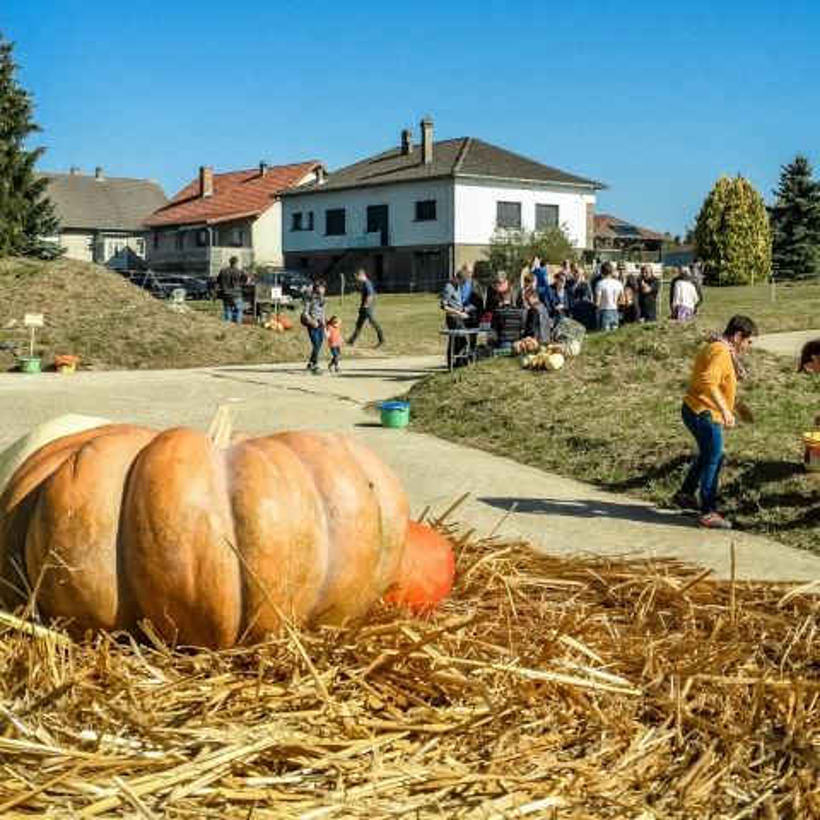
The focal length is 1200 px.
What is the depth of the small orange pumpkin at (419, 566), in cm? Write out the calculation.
Edges: (427, 523), (398, 609)
Actual size ~ 34.1 cm
Size in the image = sqrt((427 - 398)**2 + (609 - 523)**2) = 91 px
Depth = focal length * actual size / size in the image = 1200 * 34.1 / 91 = 449.7 cm
